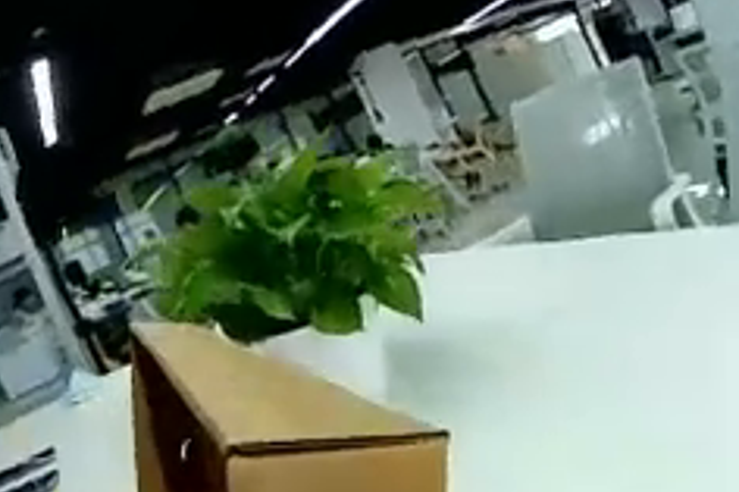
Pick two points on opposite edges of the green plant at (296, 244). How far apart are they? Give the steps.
Real size ≈ 31.2 cm
Opposite edges: (153, 255), (416, 236)
Apparent size = √((416 - 153)² + (255 - 236)²) = 264 px
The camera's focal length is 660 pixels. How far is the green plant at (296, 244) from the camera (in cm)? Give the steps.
Depth = focal length · real size / apparent size = 660 · 31.2 / 264 = 78.0 cm
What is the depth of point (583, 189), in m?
1.642
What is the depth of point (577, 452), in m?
0.487
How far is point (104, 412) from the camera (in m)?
1.366
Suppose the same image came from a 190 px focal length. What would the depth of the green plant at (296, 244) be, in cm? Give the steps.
Depth = focal length · real size / apparent size = 190 · 31.2 / 264 = 22.5 cm
